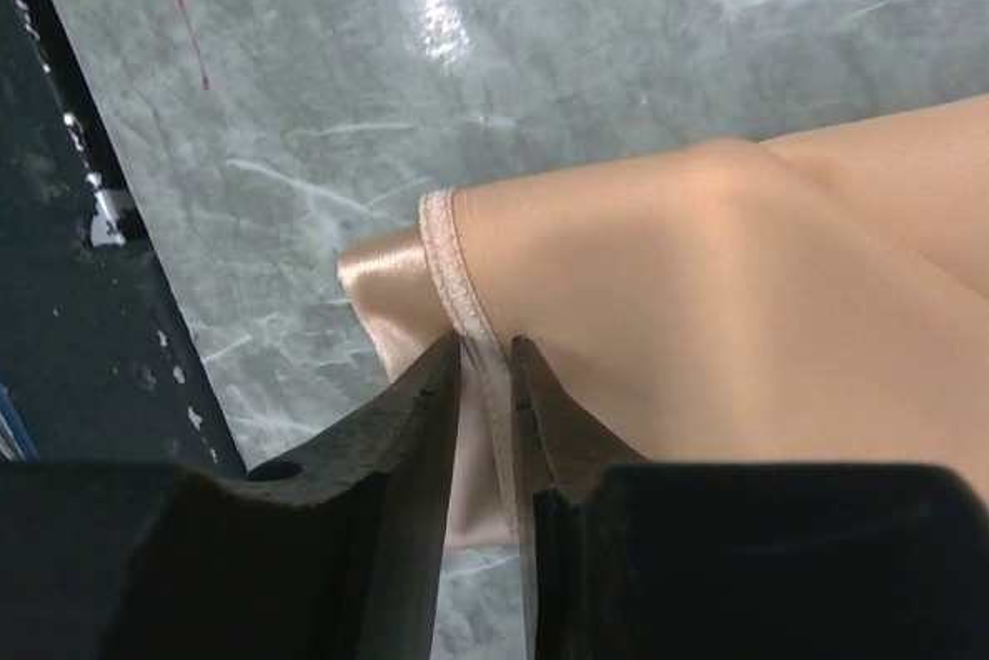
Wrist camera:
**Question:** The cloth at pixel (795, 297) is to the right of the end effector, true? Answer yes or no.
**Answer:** Yes.

